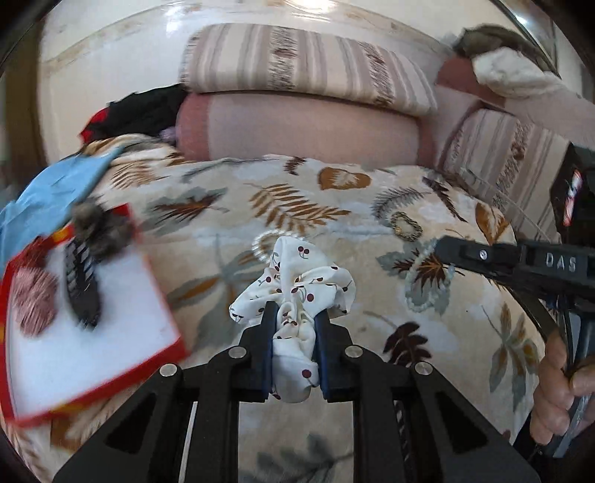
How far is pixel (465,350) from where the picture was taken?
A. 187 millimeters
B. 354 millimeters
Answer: A. 187 millimeters
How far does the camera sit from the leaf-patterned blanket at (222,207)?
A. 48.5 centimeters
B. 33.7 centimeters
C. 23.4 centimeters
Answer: B. 33.7 centimeters
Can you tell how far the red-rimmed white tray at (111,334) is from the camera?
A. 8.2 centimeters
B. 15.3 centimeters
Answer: B. 15.3 centimeters
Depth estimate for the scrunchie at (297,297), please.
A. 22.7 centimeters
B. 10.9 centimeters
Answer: B. 10.9 centimeters
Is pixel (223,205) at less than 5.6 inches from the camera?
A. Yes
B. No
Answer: B. No
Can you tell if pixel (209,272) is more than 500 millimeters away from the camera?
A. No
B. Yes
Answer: A. No
